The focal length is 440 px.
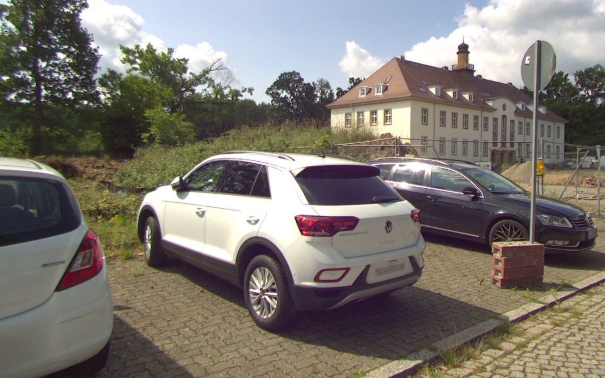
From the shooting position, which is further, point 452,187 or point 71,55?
point 71,55

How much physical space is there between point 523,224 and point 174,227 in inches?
201

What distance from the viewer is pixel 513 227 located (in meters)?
7.06

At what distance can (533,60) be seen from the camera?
549cm

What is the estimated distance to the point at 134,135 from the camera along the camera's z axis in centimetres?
5127

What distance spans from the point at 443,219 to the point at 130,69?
64.1 meters

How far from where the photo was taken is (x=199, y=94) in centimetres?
6428

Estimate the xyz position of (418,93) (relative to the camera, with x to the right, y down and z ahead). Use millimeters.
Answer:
(15671, -12387, 58650)

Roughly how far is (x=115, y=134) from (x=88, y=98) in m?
4.47

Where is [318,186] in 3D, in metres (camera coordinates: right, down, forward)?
(0.21, -0.04, 5.76)

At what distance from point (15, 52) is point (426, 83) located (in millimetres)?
50875

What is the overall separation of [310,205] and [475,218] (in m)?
4.52

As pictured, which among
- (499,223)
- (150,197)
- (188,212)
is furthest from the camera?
(499,223)

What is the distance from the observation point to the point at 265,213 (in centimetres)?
412

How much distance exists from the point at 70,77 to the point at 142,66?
44.9 feet

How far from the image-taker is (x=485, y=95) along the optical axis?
73.4 m

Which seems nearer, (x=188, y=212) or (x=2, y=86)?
(x=188, y=212)

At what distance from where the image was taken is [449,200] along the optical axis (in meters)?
7.74

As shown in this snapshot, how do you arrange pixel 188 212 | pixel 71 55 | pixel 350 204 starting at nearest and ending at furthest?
pixel 350 204
pixel 188 212
pixel 71 55

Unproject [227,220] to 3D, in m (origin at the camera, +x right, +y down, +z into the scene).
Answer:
(-0.76, 0.30, 4.57)

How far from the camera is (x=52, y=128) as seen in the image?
160 ft

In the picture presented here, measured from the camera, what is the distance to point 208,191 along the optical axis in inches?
198

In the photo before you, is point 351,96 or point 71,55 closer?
point 71,55
